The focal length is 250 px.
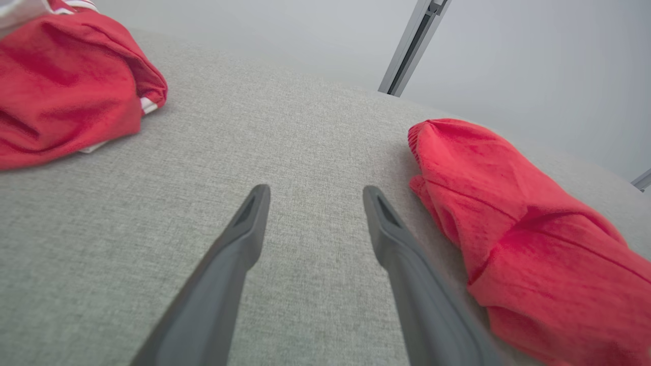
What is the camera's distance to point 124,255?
0.12 metres

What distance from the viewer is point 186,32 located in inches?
23.70

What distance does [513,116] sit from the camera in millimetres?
736

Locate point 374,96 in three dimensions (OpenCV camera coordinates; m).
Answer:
(0.071, -0.113, 0.354)

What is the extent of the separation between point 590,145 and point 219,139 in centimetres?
111.6

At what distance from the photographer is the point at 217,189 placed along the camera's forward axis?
6.39 inches

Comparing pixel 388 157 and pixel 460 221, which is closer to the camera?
pixel 460 221

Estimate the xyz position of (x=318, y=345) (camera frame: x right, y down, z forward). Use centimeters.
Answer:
(-0.3, 8.1, 11.8)

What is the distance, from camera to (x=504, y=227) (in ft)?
0.43

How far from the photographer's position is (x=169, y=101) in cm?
21.4

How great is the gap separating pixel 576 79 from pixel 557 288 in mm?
851

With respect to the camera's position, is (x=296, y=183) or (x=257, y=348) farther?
(x=296, y=183)

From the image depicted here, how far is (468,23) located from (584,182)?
1.486ft

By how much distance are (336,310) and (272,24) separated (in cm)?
64.9

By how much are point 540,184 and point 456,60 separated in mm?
628

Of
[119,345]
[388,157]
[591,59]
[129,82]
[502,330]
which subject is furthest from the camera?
[591,59]

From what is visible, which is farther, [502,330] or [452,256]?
[452,256]

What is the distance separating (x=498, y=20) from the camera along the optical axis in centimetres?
58.0

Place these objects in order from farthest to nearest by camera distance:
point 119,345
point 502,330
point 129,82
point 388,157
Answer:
point 388,157 → point 129,82 → point 502,330 → point 119,345

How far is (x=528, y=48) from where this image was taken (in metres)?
0.61

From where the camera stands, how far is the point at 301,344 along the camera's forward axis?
0.383 feet

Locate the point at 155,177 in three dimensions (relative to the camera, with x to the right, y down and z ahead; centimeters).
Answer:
(-10.7, 0.1, 15.6)

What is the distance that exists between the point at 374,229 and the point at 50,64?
208 millimetres
